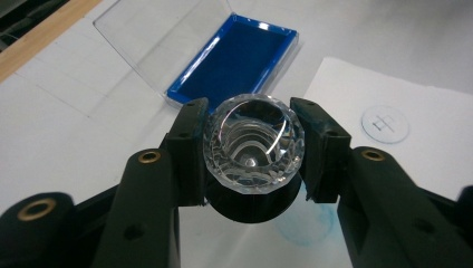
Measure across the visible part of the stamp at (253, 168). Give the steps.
True span ~ 5.3 cm
Opposite edges: (253, 94), (253, 222)
Apparent span = 222 - 94 = 128 px
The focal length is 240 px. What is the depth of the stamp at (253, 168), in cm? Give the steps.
Distance = focal length * true span / apparent span = 240 * 5.3 / 128 = 9.9 cm
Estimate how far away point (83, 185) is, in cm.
22.3
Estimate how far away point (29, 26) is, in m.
1.483
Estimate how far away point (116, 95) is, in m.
0.273
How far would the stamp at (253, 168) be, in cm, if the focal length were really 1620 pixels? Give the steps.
Distance = focal length * true span / apparent span = 1620 * 5.3 / 128 = 67.1 cm
